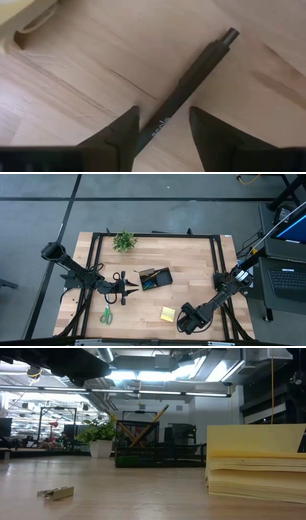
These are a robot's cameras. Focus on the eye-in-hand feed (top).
Let me know the depth of the surface at (103, 70).
Answer: 10.0 centimeters
Let me know the depth of the black pen @ (184, 91).
Answer: 9.2 centimeters
Let me know the depth of the surface at (255, 56).
Answer: 8.8 centimeters
Let me know the depth of the surface at (245, 35).
Answer: 8.5 centimeters
Let me know the depth of the surface at (32, 116).
Answer: 11.8 centimeters
Let me know the depth of the surface at (50, 21).
Answer: 9.4 centimeters
What depth does the camera see the surface at (93, 9) at?
Answer: 8.9 centimeters
Give the depth of the surface at (260, 49) relative to the camera.
Answer: 8.6 centimeters
